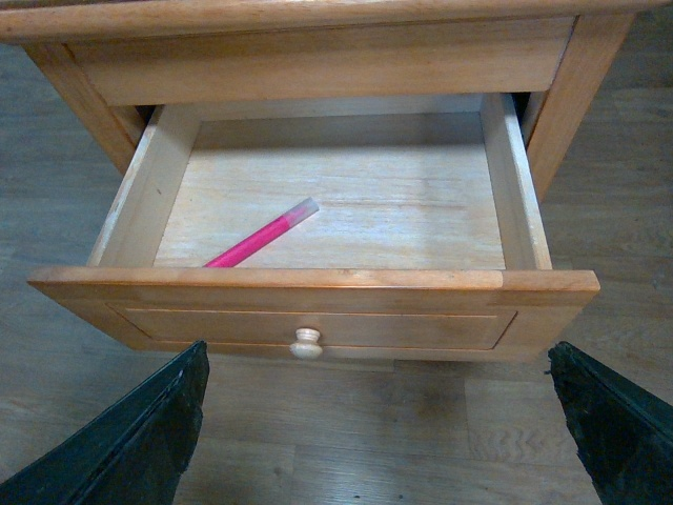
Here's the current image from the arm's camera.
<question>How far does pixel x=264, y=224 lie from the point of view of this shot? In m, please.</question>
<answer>0.418 metres</answer>
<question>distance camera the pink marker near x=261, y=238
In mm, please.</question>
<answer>401 millimetres</answer>
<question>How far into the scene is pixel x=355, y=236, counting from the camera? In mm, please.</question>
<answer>404 millimetres</answer>
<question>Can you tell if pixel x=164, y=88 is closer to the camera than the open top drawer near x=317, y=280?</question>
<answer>no</answer>
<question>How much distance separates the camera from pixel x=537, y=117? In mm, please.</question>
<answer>349 millimetres</answer>
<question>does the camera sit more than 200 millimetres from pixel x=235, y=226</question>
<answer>yes</answer>
